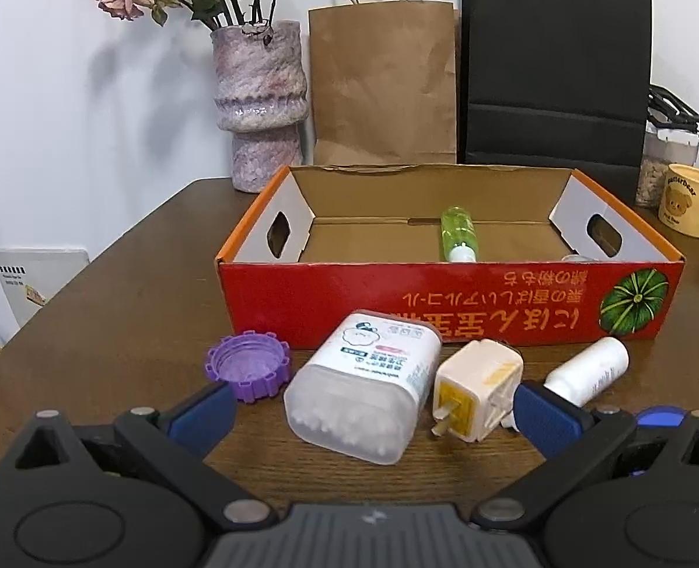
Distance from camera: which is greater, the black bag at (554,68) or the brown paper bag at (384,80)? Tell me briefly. That would be the brown paper bag.
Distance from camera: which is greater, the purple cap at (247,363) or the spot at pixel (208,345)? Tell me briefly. That would be the spot at pixel (208,345).
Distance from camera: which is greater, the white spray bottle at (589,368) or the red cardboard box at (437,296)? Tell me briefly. That would be the red cardboard box.
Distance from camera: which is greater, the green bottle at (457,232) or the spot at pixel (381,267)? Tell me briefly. That would be the green bottle at (457,232).
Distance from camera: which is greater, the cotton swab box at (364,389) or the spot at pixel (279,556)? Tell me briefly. That would be the cotton swab box at (364,389).
